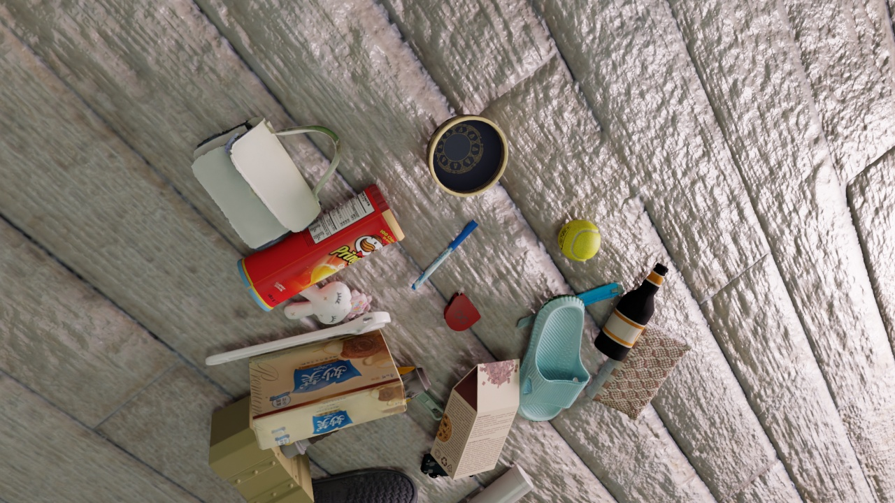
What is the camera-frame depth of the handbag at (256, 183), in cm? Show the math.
Edge pixels: (191, 165), (338, 165)
True size parallel to the image plane ≈ 18.8 cm
Apparent size = 338 - 191 = 147 px
Focal length ≈ 640 px
Distance = focal length × true size / apparent size = 640 × 18.8 / 147 = 81.9 cm
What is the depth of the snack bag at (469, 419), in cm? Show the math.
Edge pixels: (498, 361), (455, 479)
True size parallel to the image plane ≈ 21.3 cm
Apparent size = √((498 - 455)² + (479 - 361)²) = 126 px
Distance = focal length × true size / apparent size = 640 × 21.3 / 126 = 108.2 cm
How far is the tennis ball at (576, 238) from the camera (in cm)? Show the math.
Edge pixels: (557, 240), (600, 240)
True size parallel to the image plane ≈ 6.9 cm
Apparent size = 600 - 557 = 43 px
Distance = focal length × true size / apparent size = 640 × 6.9 / 43 = 102.7 cm
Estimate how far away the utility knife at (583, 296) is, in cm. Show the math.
Edge pixels: (517, 321), (622, 286)
True size parallel to the image plane ≈ 18.9 cm
Apparent size = √((622 - 517)² + (321 - 286)²) = 111 px
Distance = focal length × true size / apparent size = 640 × 18.9 / 111 = 109.0 cm
